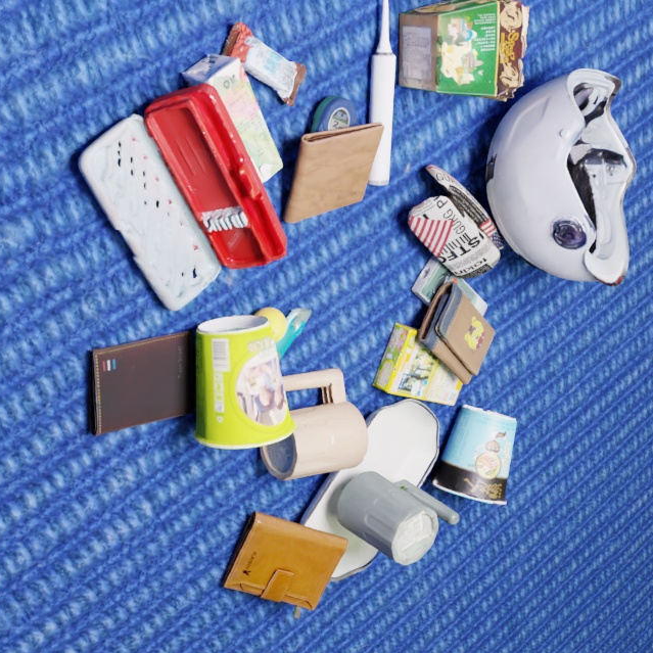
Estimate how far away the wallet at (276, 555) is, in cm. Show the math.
Edge pixels: (236, 546), (331, 575)
Physical size ≈ 12.4 cm
Apparent size = sqrt((331 - 236)^2 + (575 - 546)^2) = 99 px
Focal length ≈ 940 px
Distance from the camera = focal length * physical size / apparent size = 940 * 12.4 / 99 = 117.7 cm
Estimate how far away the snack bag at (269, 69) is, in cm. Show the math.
Edge pixels: (227, 36), (298, 87)
Physical size ≈ 8.7 cm
Apparent size = sqrt((298 - 227)^2 + (87 - 36)^2) = 87 px
Distance from the camera = focal length * physical size / apparent size = 940 * 8.7 / 87 = 94.0 cm
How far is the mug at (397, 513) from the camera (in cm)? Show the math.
Edge pixels: (345, 483), (434, 542)
Physical size ≈ 13.4 cm
Apparent size = sqrt((434 - 345)^2 + (542 - 483)^2) = 107 px
Distance from the camera = focal length * physical size / apparent size = 940 * 13.4 / 107 = 117.7 cm
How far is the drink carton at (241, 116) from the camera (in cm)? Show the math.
Edge pixels: (199, 60), (282, 168)
Physical size ≈ 13.2 cm
Apparent size = sqrt((282 - 199)^2 + (168 - 60)^2) = 136 px
Distance from the camera = focal length * physical size / apparent size = 940 * 13.2 / 136 = 91.2 cm
